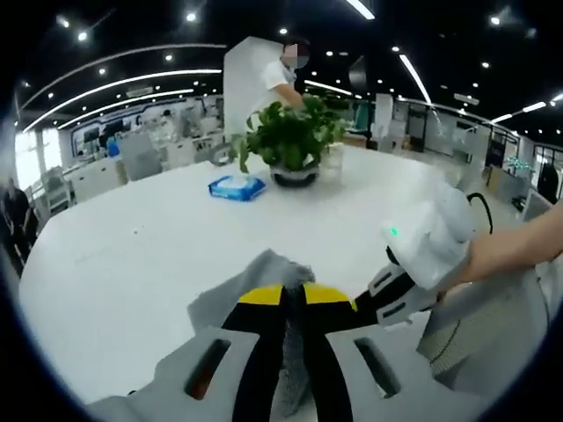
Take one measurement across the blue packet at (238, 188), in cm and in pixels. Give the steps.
Real span ≈ 18.5 cm
Opposite edges: (208, 188), (264, 188)
Apparent span = 264 - 208 = 56 px
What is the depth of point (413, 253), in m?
0.108
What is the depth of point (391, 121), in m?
4.804
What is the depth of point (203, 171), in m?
0.835
